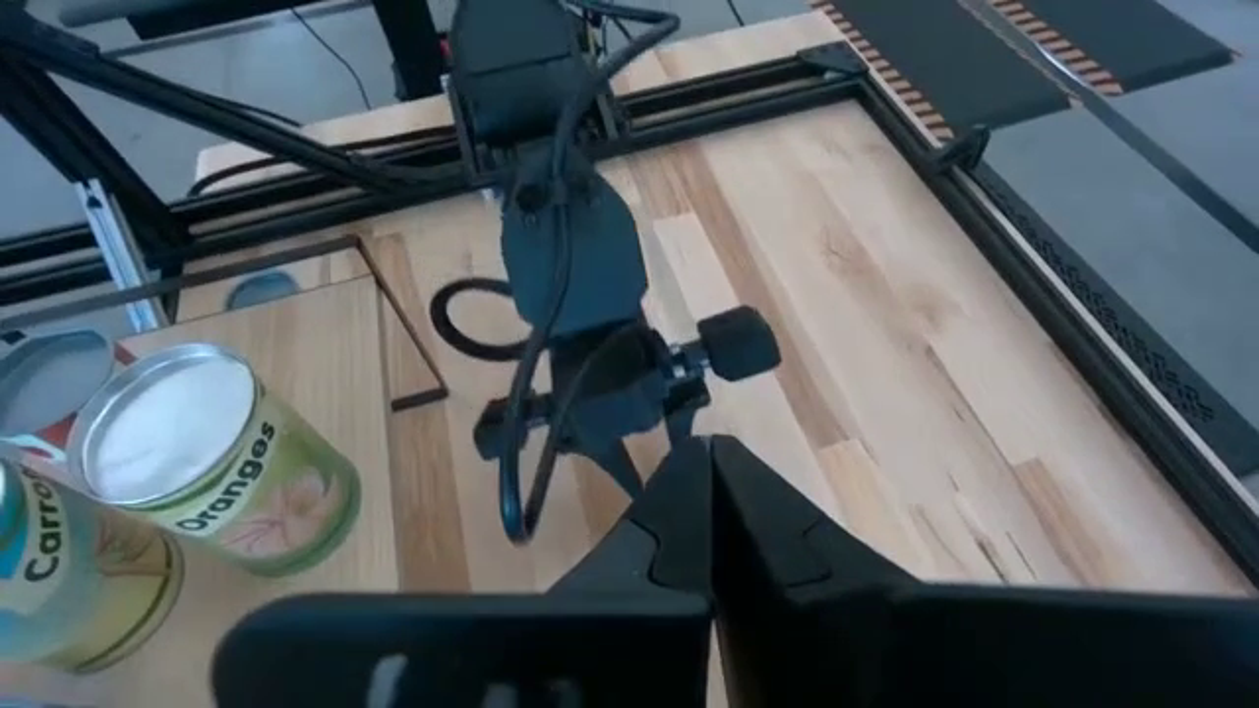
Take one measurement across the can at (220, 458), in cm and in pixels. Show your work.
Real span ≈ 6.4 cm
Endpoints: (184, 535), (258, 381)
Span in the image = √((258 − 184)² + (535 − 381)²) = 171 px
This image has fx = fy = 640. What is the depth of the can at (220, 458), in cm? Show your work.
Distance = focal length × real span ÷ span in the image = 640 × 6.4 ÷ 171 = 24.0 cm
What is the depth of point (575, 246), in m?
0.271
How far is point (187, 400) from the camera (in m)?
0.252
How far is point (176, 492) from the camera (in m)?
0.228
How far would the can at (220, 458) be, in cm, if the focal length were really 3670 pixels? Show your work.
Distance = focal length × real span ÷ span in the image = 3670 × 6.4 ÷ 171 = 137.4 cm
